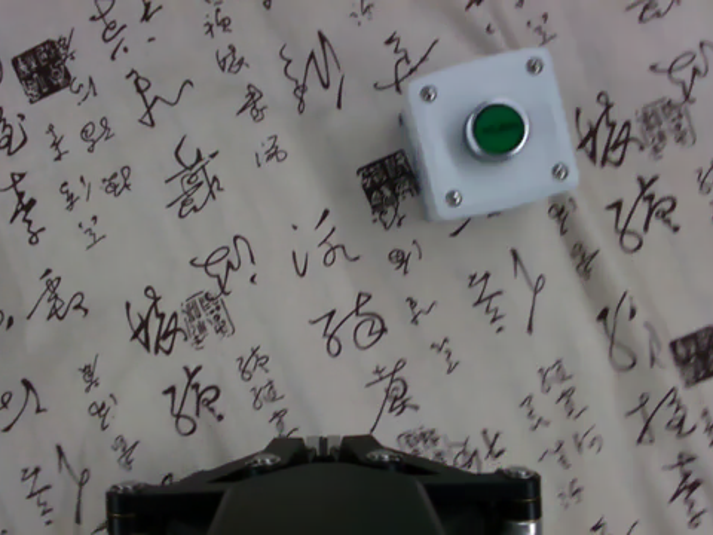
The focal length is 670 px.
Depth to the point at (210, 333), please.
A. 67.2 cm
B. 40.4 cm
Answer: B
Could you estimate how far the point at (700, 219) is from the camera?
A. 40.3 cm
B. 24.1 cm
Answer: A
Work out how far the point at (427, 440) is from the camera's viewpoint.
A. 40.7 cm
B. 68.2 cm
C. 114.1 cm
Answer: A
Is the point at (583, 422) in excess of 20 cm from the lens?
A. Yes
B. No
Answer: A
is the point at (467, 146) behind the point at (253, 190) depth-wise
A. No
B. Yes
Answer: A
